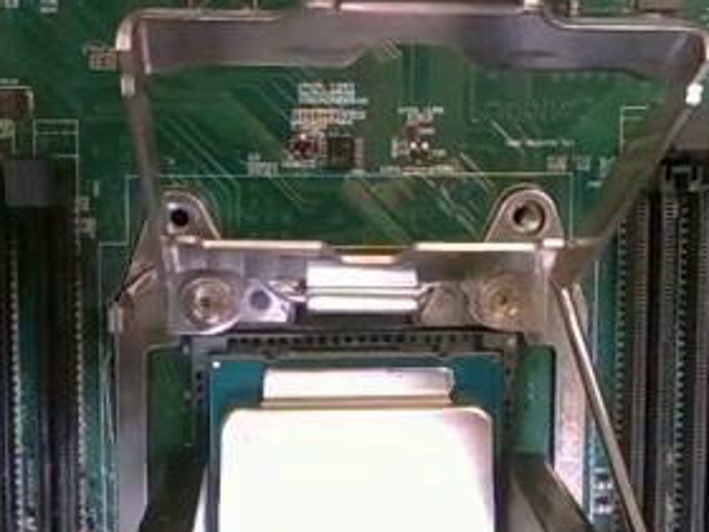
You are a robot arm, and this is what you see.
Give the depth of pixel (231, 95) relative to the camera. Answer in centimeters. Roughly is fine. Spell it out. sixteen centimetres
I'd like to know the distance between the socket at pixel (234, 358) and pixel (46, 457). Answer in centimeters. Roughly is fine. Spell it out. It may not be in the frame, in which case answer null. four centimetres
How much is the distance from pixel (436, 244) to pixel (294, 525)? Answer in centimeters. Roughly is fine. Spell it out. five centimetres
